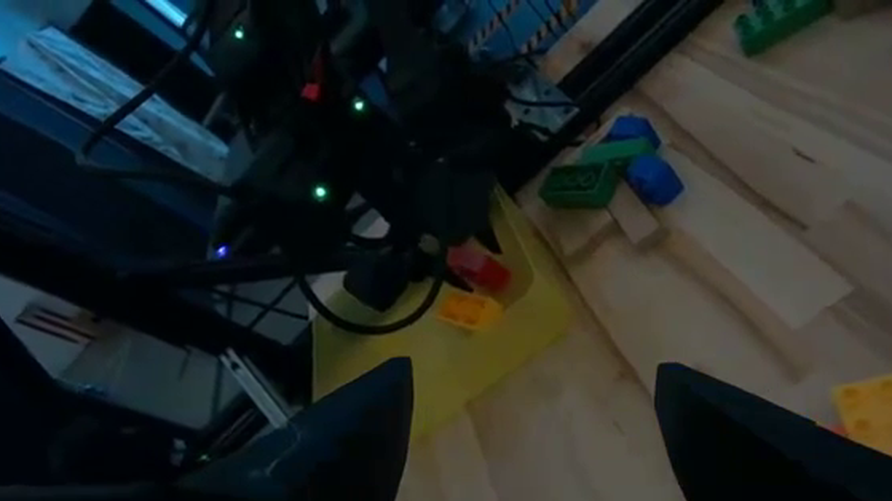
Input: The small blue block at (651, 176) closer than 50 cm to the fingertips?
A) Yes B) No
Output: A) Yes
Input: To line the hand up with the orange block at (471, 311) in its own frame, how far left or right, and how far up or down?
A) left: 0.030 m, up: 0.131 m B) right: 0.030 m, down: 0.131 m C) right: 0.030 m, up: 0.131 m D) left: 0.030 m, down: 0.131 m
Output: D) left: 0.030 m, down: 0.131 m
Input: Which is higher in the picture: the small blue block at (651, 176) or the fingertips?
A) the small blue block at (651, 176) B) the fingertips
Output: A) the small blue block at (651, 176)
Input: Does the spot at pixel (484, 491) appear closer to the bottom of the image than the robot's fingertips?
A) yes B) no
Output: A) yes
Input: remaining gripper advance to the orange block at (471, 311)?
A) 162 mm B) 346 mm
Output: B) 346 mm
